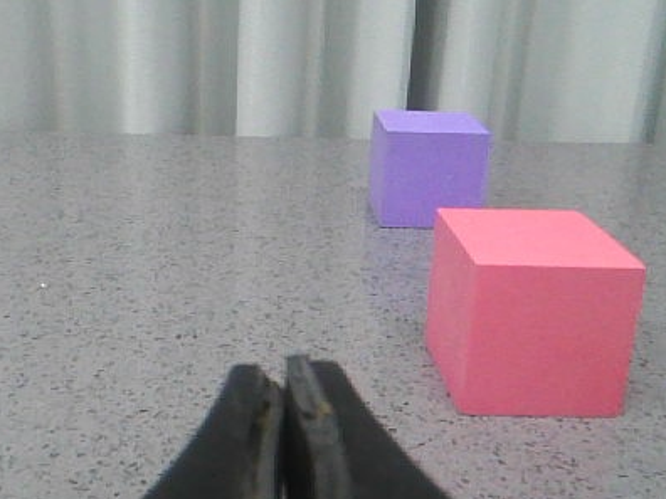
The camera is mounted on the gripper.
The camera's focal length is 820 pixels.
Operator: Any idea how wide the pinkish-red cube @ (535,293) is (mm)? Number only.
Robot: 81
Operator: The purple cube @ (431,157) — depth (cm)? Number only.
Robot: 48.3
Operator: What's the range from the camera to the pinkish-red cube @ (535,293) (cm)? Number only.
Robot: 28.9
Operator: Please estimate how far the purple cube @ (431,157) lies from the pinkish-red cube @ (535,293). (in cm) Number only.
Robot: 20.5
